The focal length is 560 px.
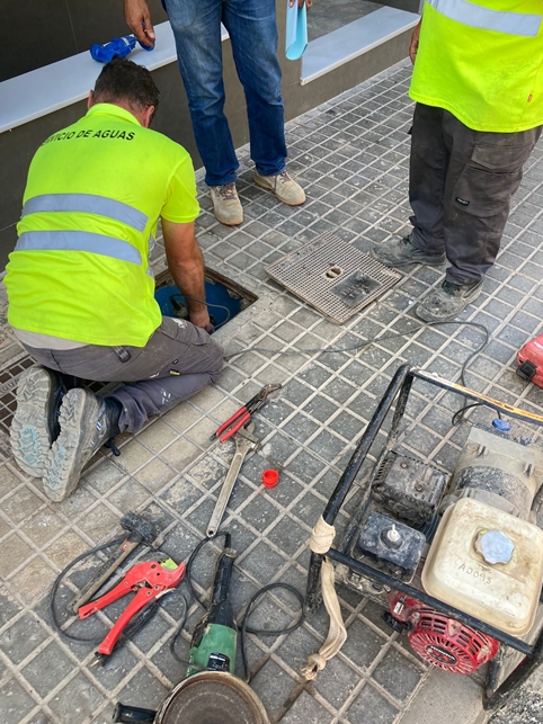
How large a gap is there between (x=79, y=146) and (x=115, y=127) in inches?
7.0

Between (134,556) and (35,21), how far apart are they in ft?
12.8

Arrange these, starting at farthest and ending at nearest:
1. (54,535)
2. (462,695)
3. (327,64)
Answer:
1. (327,64)
2. (54,535)
3. (462,695)

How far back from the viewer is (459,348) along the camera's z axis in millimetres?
3106

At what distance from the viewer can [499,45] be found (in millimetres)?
2415

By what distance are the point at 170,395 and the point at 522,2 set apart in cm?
228

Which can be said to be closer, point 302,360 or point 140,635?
point 140,635

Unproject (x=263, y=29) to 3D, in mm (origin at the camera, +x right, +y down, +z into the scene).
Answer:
(-51, -2000, 3366)

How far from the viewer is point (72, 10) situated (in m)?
4.18

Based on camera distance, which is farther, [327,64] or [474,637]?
[327,64]

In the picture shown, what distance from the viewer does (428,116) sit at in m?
3.03

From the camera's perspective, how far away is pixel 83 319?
2.30 meters

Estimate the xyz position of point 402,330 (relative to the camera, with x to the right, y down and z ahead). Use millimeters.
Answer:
(756, -181, 3212)

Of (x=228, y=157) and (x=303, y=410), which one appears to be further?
(x=228, y=157)

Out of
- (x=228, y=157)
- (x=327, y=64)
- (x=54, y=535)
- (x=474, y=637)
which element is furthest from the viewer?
(x=327, y=64)

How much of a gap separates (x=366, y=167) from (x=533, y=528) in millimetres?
3354

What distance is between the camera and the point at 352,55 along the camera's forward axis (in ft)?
16.4

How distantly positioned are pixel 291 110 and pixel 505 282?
2471 millimetres

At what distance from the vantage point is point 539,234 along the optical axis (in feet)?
12.4

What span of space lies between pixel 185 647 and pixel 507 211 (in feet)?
8.58

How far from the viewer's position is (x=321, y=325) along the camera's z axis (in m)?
3.23

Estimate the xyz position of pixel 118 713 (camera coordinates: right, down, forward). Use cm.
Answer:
(-48, 110, 173)

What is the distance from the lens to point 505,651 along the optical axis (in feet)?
6.29
